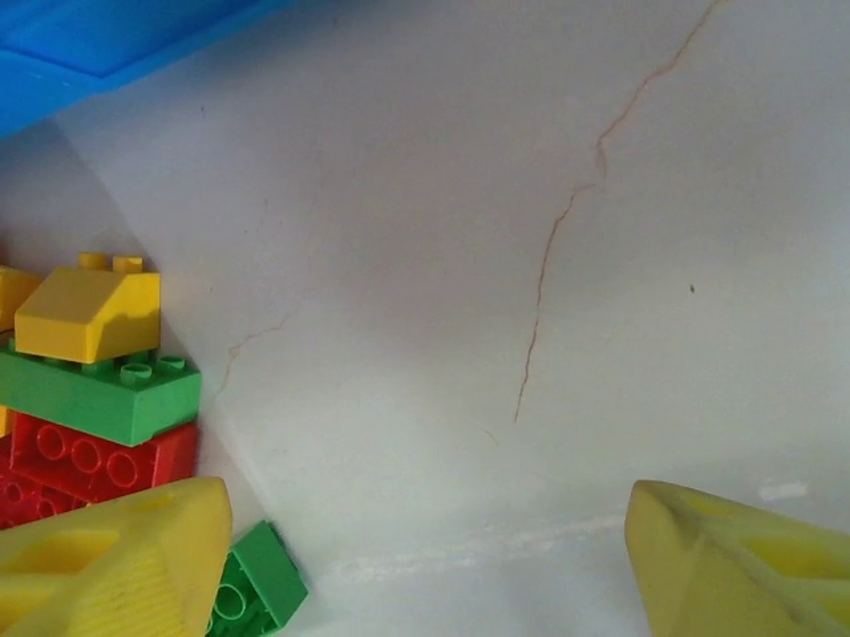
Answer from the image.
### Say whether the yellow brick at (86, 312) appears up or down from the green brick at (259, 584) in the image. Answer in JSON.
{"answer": "up"}

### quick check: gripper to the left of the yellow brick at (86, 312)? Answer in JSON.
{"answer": false}

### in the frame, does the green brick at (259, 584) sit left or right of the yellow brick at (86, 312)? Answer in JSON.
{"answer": "right"}

